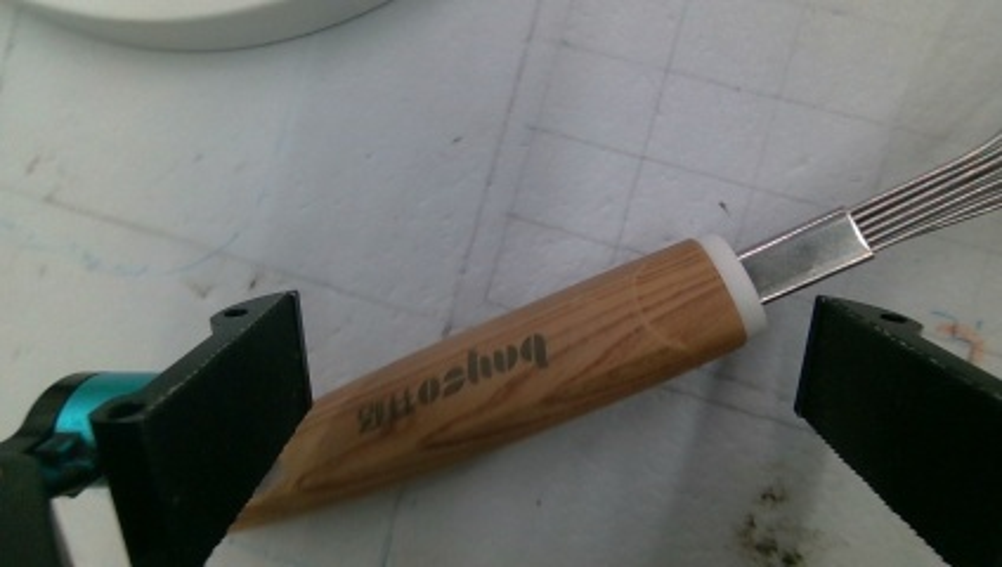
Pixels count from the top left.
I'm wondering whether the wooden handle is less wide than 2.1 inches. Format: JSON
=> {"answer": true}
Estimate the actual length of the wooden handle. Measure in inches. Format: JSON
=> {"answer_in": 3.6}
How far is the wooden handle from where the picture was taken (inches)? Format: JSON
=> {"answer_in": 3.5}
